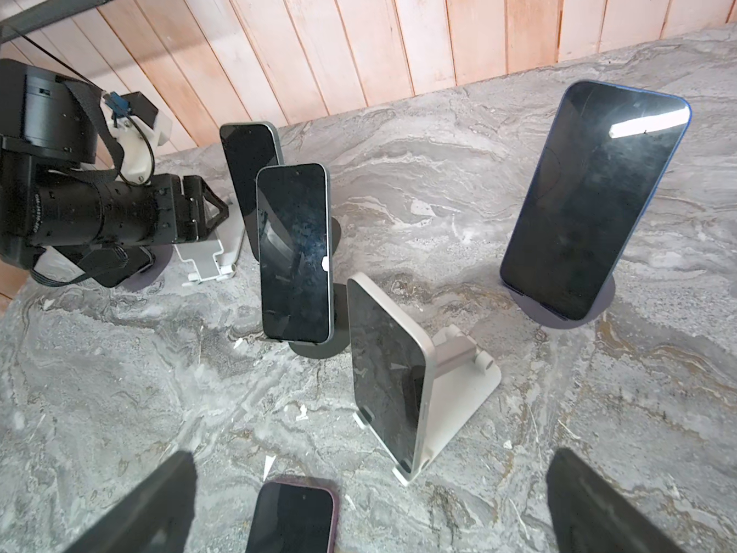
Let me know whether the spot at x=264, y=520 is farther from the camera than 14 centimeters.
yes
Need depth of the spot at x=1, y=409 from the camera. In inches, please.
Roughly 19.1 inches.
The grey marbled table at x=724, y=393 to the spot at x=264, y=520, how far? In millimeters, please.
Best guess: 350 millimeters.
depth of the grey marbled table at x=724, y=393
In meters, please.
Close to 0.259 meters.
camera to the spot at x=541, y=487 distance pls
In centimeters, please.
Depth: 26.6 centimeters.
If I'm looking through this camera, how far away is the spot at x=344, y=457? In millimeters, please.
It's 319 millimeters away.
